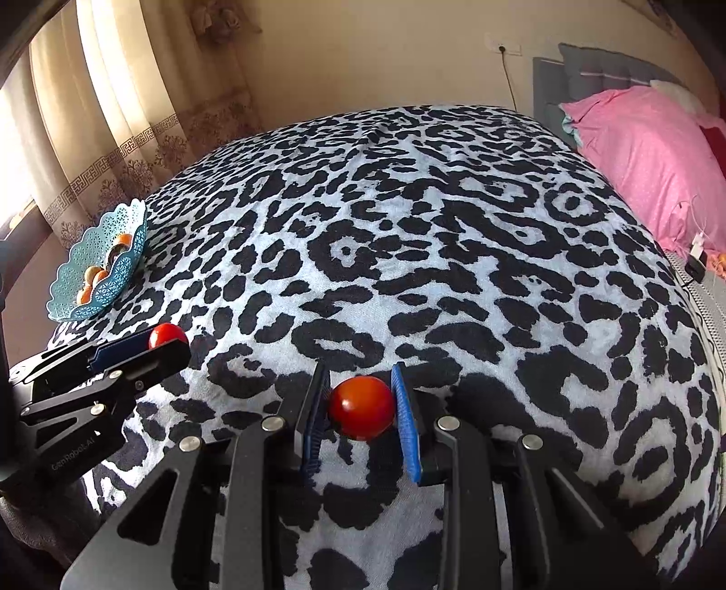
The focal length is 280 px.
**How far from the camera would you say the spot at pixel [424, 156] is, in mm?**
279 millimeters.

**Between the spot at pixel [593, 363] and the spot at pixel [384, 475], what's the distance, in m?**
0.128 meters.

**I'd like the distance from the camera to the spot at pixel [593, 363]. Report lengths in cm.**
11.3 centimeters.

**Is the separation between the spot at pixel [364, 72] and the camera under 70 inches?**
Yes.

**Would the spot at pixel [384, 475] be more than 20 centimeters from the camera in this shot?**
No.

